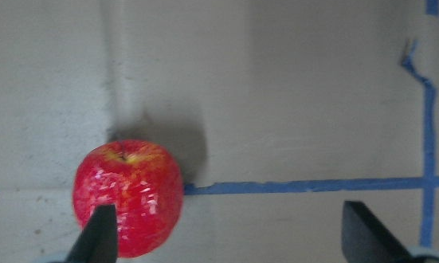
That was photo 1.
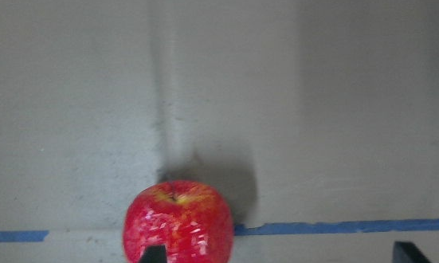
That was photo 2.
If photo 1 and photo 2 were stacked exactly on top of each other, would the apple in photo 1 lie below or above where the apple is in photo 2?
above
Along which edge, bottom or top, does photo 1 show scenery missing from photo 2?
bottom
